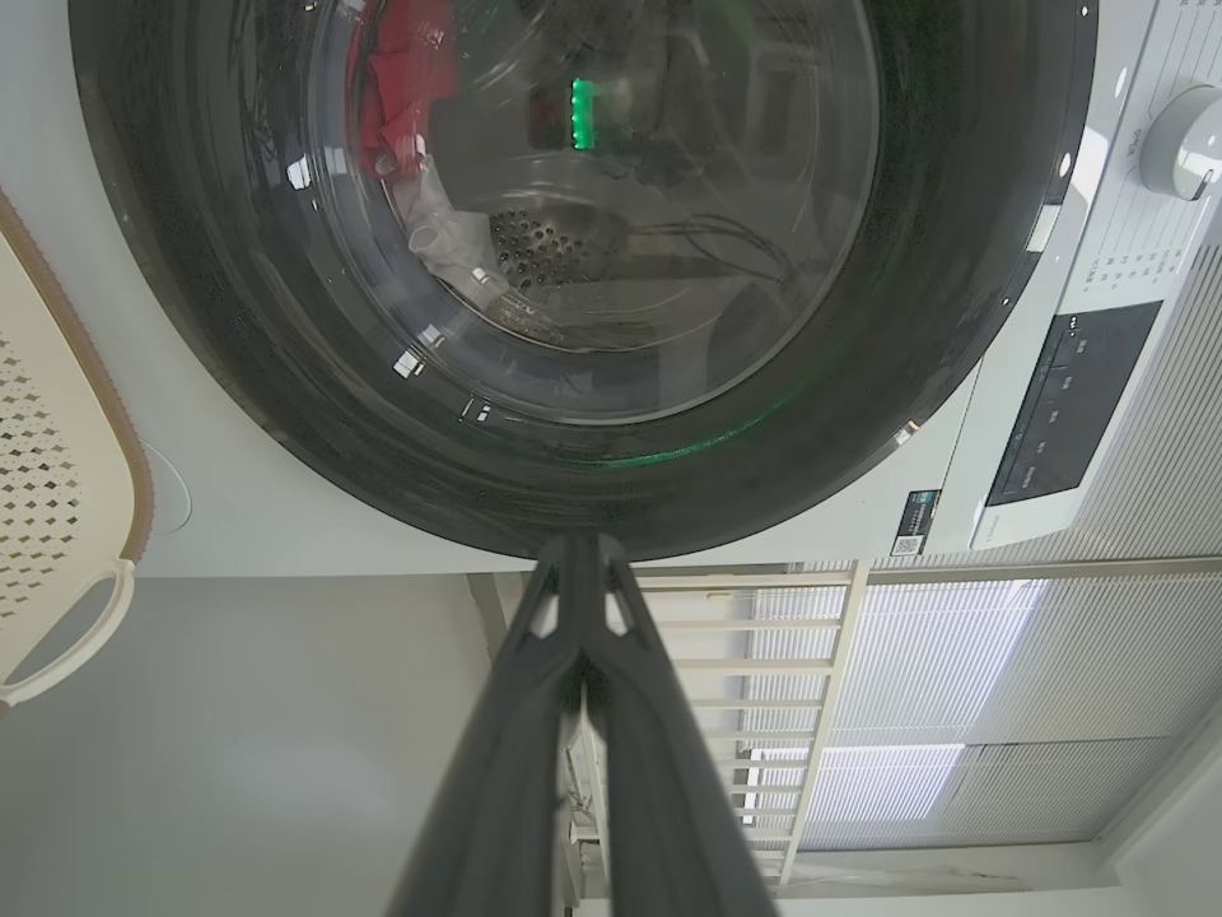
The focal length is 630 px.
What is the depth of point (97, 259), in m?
0.375
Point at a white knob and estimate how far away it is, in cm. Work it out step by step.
Pixel: (1203, 131)
Opposite edges: (1182, 198), (1215, 88)
Apparent size = sqrt((1215 - 1182)^2 + (198 - 88)^2) = 115 px
Actual size ≈ 5.4 cm
Depth = focal length * actual size / apparent size = 630 * 5.4 / 115 = 29.6 cm
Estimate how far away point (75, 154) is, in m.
0.343
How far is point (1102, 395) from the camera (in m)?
0.411
